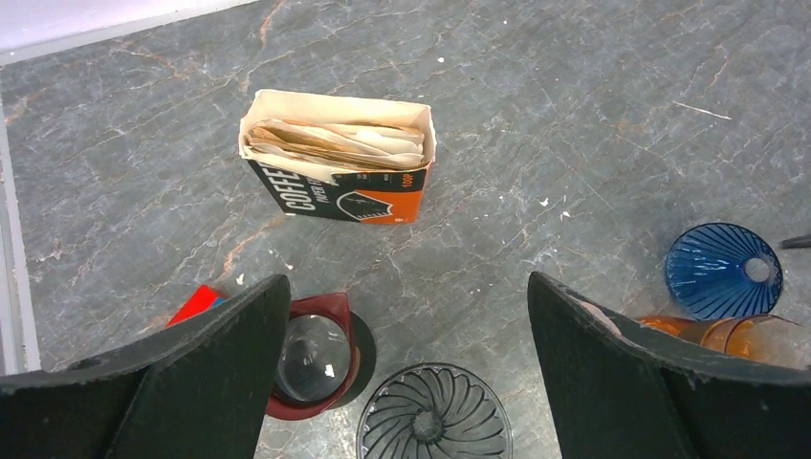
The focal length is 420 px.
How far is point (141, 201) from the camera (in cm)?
41.2
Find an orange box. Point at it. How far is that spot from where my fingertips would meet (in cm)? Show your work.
Where the fingertips would meet: at (406, 282), depth ≈ 14.9 cm
Orange box: at (367, 196), depth ≈ 34.2 cm
Forward = object depth - fingertip depth = 34.2 - 14.9 = 19.3 cm
Right of the fingertips ≈ -3.5 cm
Down from the fingertips ≈ -4.7 cm
Distance = √(forward² + right² + down²) = √(19.3² + (-3.5)² + (-4.7)²) = 20.2 cm
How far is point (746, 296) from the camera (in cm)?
38.5
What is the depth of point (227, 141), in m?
0.435
